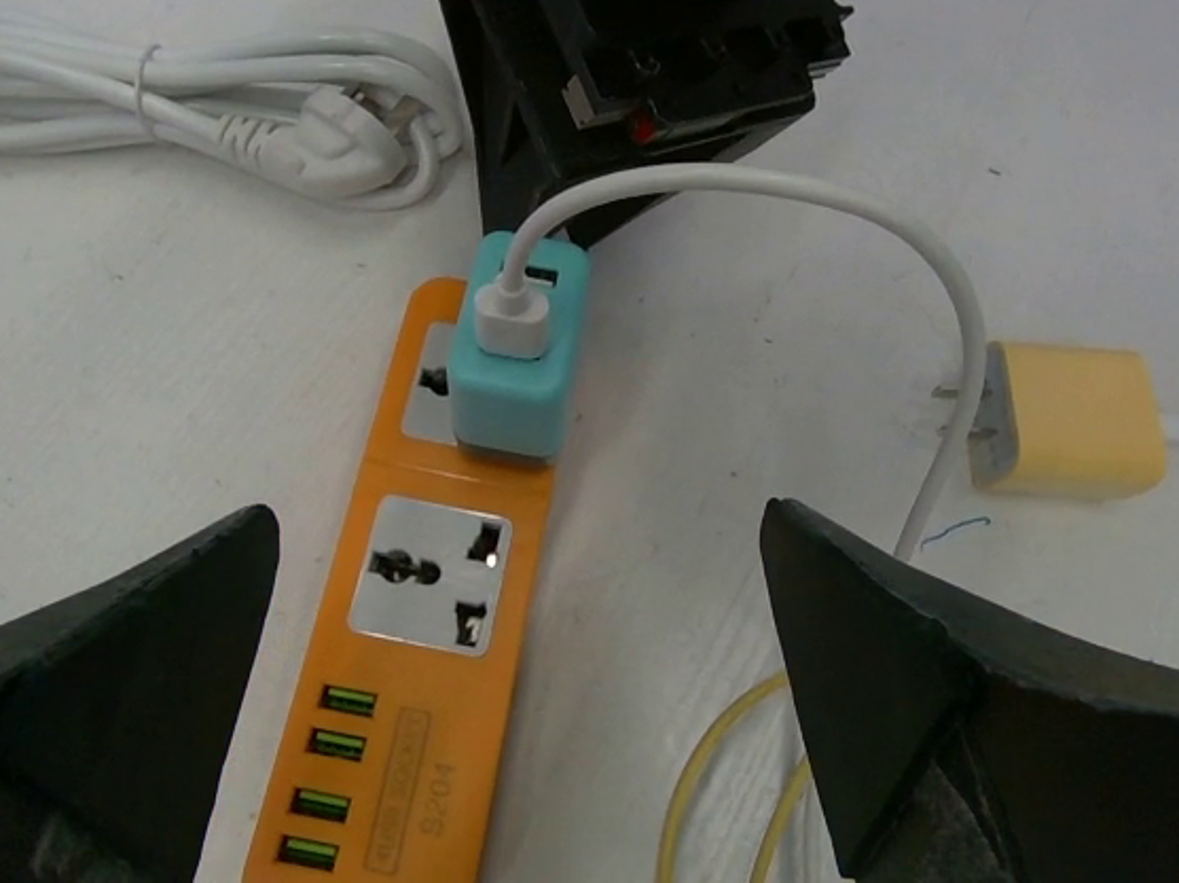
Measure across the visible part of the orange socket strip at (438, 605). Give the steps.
Physical span ≈ 4.8 cm
Edges: (330, 575), (524, 630)
Apparent span = √((524 − 330)² + (630 − 575)²) = 202 px
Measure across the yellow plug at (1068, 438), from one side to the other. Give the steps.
Physical span ≈ 4.3 cm
Edges: (1064, 496), (1076, 349)
Apparent span = √((1076 − 1064)² + (496 − 349)²) = 147 px
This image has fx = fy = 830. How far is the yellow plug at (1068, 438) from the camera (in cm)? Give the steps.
Depth = focal length × physical span / apparent span = 830 × 4.3 / 147 = 24.3 cm
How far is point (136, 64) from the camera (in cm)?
24.6
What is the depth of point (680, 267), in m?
0.270
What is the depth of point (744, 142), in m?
0.202
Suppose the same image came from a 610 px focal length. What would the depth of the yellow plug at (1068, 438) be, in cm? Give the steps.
Depth = focal length × physical span / apparent span = 610 × 4.3 / 147 = 17.8 cm
